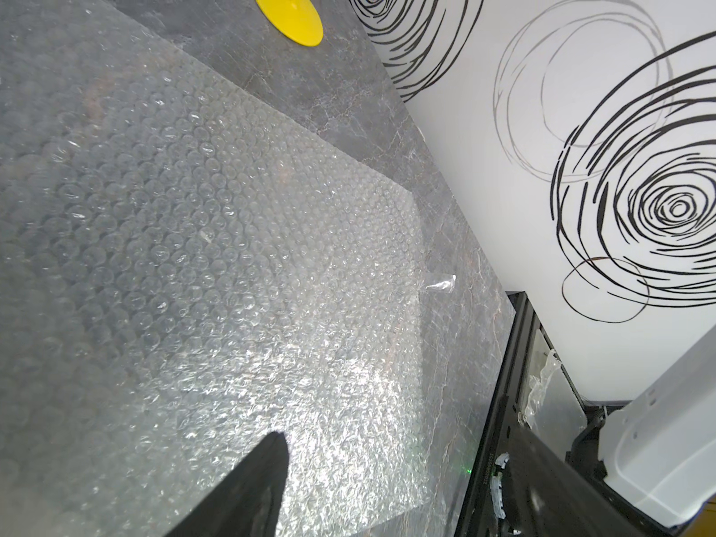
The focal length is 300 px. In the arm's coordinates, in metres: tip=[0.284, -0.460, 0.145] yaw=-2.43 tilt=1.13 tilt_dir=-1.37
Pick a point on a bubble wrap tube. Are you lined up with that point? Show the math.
Bubble wrap tube: at (198, 262)
Spot straight below the gripper: (242, 431)
Error right in the picture ≈ -0.045 m
Error up in the picture ≈ 0.086 m
Picture right, in the arm's axes = (cos(yaw), sin(yaw)) = (cos(-2.43), sin(-2.43)) = (-0.757, -0.653)
Picture up, in the arm's axes = (-sin(yaw), cos(yaw)) = (0.653, -0.757)
Move = error right × picture right + error up × picture up = -0.045 × (-0.757, -0.653) + 0.086 × (0.653, -0.757) = (0.090, -0.036) m
New position = tip + move = (0.284, -0.460) + (0.090, -0.036) = (0.374, -0.496) m
Length of the move = √(0.090² + (-0.036)²) = 0.097 m
Lined up (within 0.02 m)? 0.097 ≥ 0.02, so no
